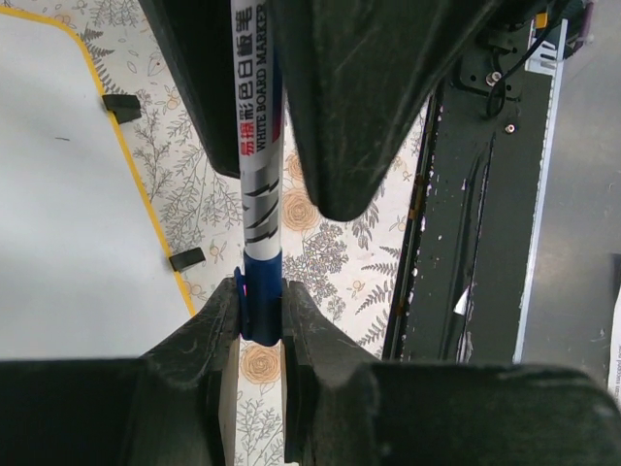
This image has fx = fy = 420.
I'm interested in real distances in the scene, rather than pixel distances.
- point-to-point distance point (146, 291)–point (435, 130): 318 mm
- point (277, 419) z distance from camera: 385 mm
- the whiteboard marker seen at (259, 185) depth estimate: 99 mm
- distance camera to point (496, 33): 442 mm
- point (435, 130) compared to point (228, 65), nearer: point (228, 65)
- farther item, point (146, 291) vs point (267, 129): point (146, 291)
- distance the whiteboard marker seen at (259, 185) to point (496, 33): 441 mm
